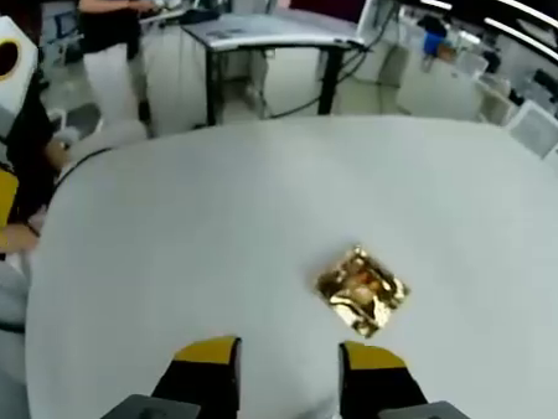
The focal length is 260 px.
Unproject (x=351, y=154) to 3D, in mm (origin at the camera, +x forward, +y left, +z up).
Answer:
(331, -94, 73)

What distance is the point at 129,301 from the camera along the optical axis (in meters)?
0.16

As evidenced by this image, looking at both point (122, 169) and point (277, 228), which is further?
point (122, 169)

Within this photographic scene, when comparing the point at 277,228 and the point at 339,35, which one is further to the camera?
the point at 339,35

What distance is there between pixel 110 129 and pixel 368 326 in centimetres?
99.9

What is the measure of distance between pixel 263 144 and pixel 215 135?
69mm

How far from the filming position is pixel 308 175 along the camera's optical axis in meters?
0.29

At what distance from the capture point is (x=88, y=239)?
0.647 feet

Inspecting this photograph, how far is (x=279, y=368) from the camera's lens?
14.3 centimetres

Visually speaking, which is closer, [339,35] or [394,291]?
[394,291]

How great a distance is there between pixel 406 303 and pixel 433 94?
259.6cm

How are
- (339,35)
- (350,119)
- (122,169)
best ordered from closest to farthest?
1. (122,169)
2. (339,35)
3. (350,119)

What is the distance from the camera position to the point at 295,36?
327 millimetres

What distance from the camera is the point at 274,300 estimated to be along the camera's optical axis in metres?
0.18

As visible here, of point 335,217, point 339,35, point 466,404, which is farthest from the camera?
point 339,35

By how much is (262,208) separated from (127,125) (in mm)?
844

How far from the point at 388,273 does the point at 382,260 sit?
0.01m

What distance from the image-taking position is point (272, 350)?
0.15 meters

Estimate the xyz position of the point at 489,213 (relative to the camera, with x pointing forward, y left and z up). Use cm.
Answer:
(27.8, -28.8, -0.3)

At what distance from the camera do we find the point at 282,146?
327 millimetres

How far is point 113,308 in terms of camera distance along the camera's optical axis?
157 millimetres

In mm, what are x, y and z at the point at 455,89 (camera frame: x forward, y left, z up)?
(1814, -1579, 1111)

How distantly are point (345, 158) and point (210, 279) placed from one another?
8.85 inches
